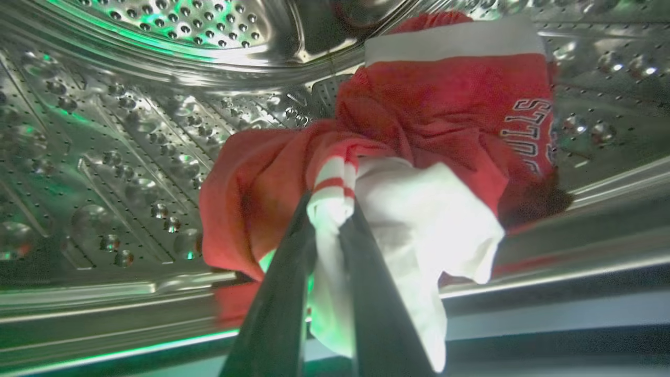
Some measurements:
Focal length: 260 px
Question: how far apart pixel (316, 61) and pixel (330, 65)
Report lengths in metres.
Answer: 0.019 m

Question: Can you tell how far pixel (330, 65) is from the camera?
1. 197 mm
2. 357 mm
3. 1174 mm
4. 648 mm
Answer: 2. 357 mm

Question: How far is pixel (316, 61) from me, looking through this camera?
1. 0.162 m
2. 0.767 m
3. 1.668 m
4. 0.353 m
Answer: 4. 0.353 m

